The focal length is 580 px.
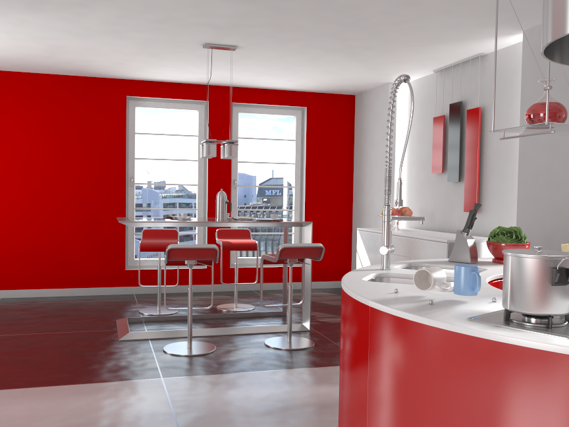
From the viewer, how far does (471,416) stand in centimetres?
160

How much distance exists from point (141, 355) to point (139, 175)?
327 centimetres

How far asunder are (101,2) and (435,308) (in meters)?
3.46

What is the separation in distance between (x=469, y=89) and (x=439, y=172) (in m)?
0.89

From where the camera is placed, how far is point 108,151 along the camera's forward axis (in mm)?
6961

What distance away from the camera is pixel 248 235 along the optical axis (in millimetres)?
6538

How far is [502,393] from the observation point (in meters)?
1.53

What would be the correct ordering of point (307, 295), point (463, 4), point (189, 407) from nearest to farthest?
point (189, 407), point (463, 4), point (307, 295)

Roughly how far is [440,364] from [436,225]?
15.9 feet

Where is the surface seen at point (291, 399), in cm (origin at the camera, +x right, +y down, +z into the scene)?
(4, 113, 353)

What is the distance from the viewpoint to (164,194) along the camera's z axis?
7299mm

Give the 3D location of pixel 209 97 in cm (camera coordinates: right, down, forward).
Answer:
(-94, -145, 731)

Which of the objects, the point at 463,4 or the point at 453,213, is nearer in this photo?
the point at 463,4

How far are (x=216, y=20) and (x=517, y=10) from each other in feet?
7.38

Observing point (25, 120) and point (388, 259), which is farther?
point (25, 120)

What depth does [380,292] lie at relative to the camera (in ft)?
7.13

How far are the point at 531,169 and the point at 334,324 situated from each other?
7.40ft

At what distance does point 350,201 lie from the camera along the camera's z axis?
7.93 m

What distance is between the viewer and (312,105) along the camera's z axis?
772 cm

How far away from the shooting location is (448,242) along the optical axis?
497 cm

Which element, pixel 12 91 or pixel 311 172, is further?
pixel 311 172

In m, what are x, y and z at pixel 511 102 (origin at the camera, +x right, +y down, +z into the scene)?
(2.01, -0.98, 5.24)

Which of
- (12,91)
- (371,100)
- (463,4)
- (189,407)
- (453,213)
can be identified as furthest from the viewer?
(371,100)
